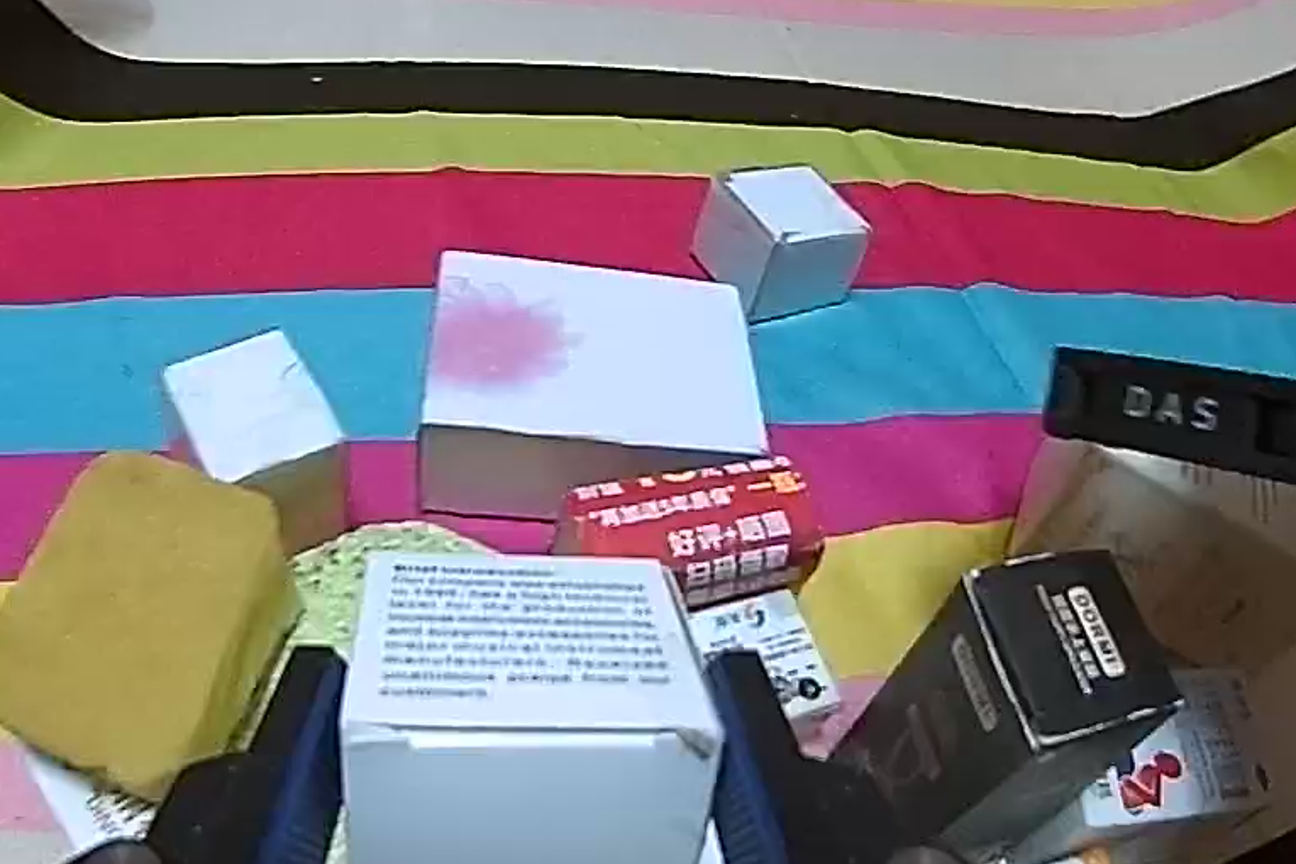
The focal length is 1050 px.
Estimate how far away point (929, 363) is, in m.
0.344
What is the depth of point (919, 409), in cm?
32.7
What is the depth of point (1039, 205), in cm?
43.3
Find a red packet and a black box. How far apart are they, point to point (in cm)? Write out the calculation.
Red packet: at (734, 527), depth ≈ 23.2 cm
Black box: at (1035, 680), depth ≈ 16.6 cm
Offset across the image ≈ 4.8 cm
Depth offset = 23.2 - 16.6 = 6.6 cm
Total distance = sqrt(offset across the image^2 + depth offset^2) = sqrt(4.8^2 + 6.6^2) = 8.2 cm
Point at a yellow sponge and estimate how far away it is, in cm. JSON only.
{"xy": [141, 627], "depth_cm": 19.0}
